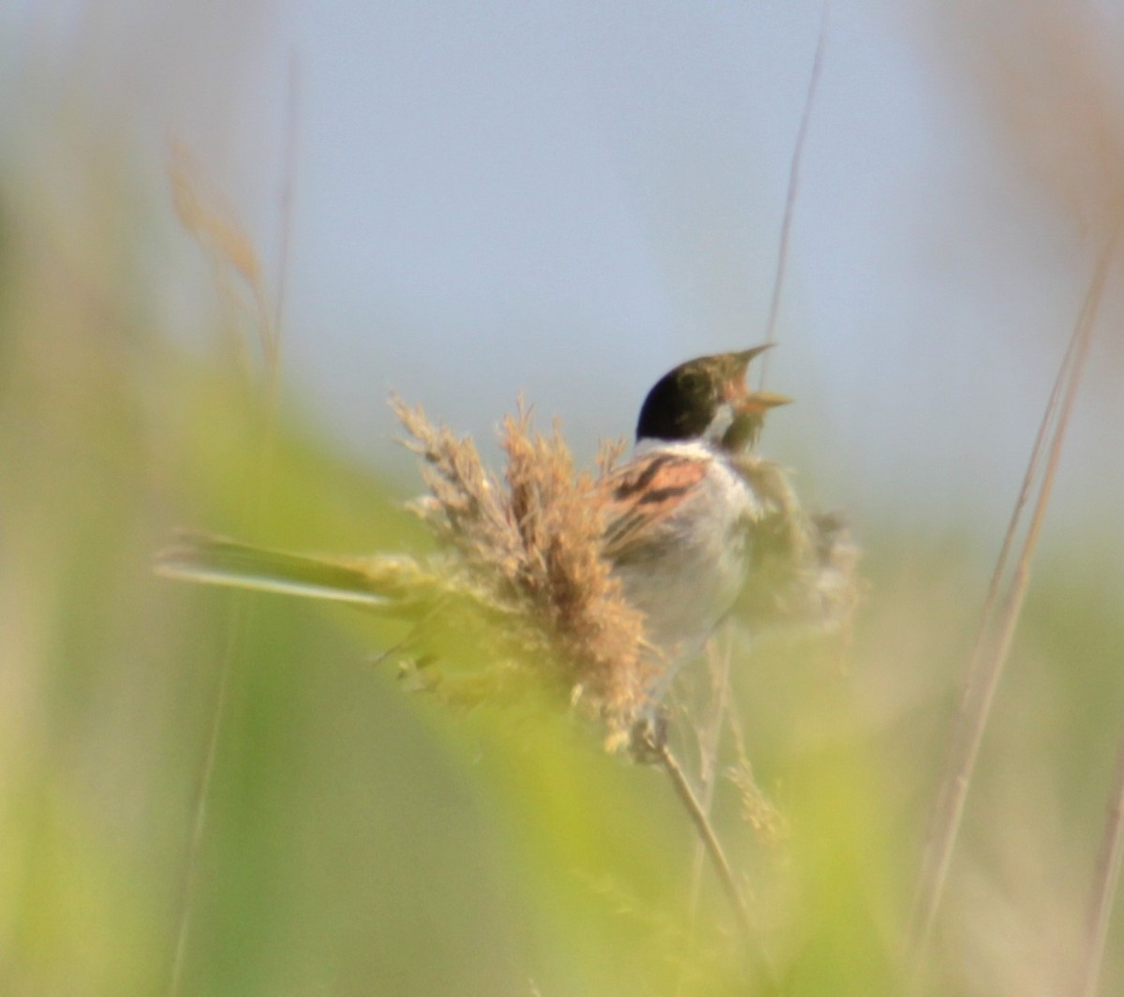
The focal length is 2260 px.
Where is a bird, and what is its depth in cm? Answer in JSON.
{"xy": [652, 529], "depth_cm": 49.0}
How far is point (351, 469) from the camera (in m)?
0.26
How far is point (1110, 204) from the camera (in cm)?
29.8
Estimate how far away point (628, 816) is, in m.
0.26
